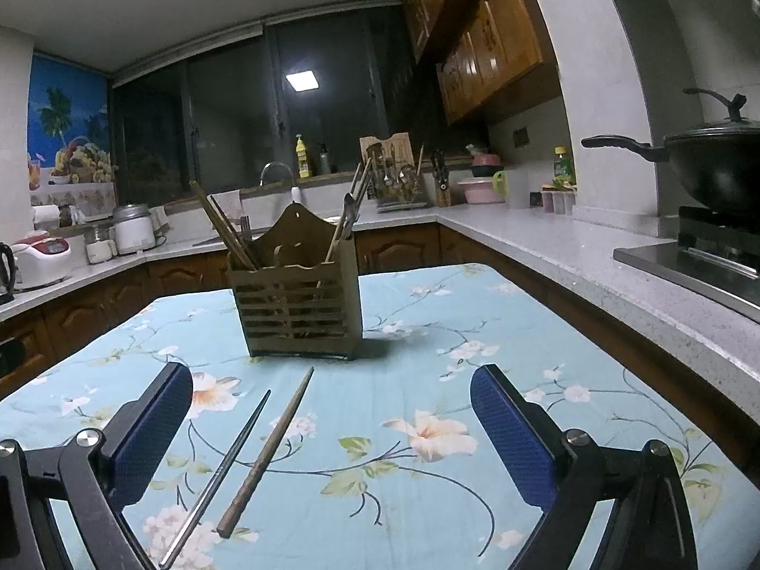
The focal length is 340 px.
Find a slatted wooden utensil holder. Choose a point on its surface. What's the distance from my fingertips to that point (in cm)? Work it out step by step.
Where the fingertips would meet: pixel (331, 361), depth ≈ 12.9 cm
Slatted wooden utensil holder: pixel (292, 308), depth ≈ 40.2 cm
Ahead = object depth − fingertip depth = 40.2 − 12.9 = 27.3 cm
Right of the fingertips ≈ -4.4 cm
Down from the fingertips ≈ 1.2 cm
Total distance = √(ahead² + right² + down²) = √(27.3² + (-4.4)² + 1.2²) = 27.7 cm
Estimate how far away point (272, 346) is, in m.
0.42
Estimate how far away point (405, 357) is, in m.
0.37
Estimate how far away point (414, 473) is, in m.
0.20
